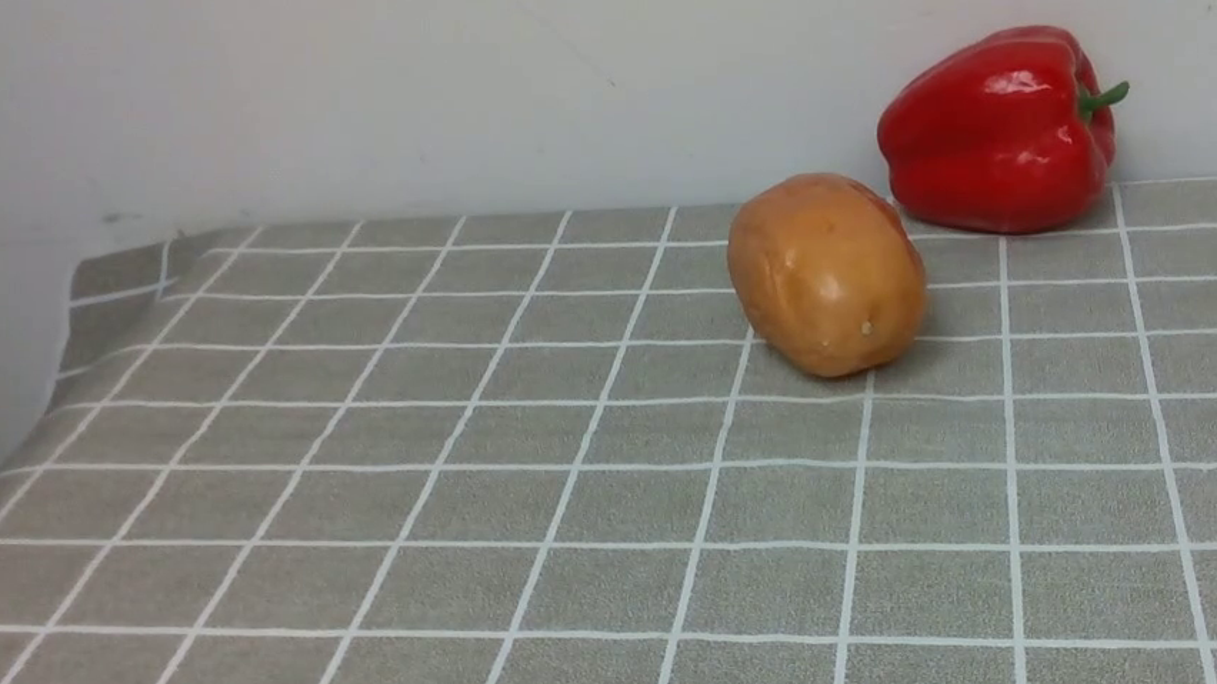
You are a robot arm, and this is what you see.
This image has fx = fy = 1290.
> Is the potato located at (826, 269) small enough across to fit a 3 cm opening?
nope
